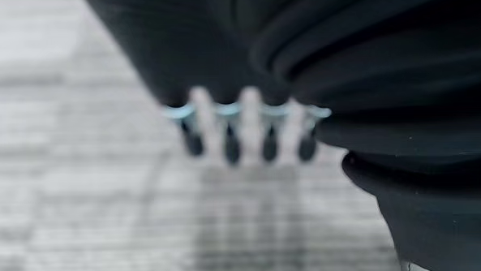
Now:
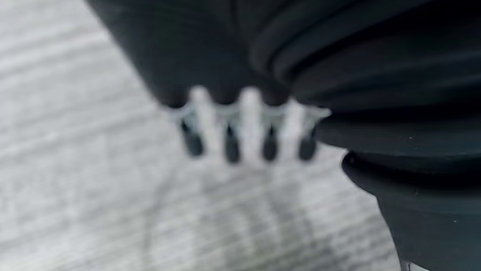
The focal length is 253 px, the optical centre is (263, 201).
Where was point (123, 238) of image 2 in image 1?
[214, 182]
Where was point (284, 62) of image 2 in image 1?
on the gripper
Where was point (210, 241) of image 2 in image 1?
[289, 211]
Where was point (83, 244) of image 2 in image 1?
[178, 176]
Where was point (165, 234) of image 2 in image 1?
[250, 191]
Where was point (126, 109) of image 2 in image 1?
hidden
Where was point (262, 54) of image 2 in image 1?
on the gripper
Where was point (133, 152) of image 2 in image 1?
hidden
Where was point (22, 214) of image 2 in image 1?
[132, 132]
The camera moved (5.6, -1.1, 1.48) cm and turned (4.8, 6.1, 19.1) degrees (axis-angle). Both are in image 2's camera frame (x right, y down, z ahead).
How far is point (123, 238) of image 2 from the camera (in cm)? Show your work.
Same point in image 1: (214, 182)
Lens distortion: small
With the camera's turn undone = (214, 182) rotated by (-4.8, -6.1, -19.1) degrees = (186, 225)
Shift in x = 186 − 123 = 63 px
Pixels from centre = 186 − 263 = -77 px
Depth = (focal length × move right − pixels from centre × move ahead) / shift = (253 × 5.6 − (-77) × 1.48) / 63 = (1416.8 − (-113.96)) / 63 = 1530.76 / 63 = 24.3 cm
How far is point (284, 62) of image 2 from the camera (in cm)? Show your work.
Same point in image 1: it moves with the camera, so can't triangulate
Estimated depth ≈ 6.9 cm
